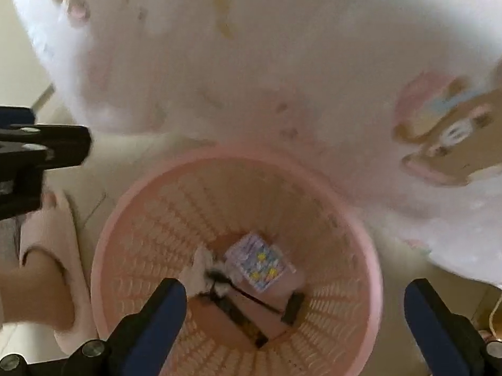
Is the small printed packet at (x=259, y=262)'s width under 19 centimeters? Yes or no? Yes.
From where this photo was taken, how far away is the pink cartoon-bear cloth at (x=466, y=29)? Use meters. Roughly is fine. Roughly 0.07 meters.
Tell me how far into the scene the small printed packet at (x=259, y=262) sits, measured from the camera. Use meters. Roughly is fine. Roughly 0.45 meters.
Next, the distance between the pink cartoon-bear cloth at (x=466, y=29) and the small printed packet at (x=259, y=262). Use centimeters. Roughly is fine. Roughly 41 centimeters.
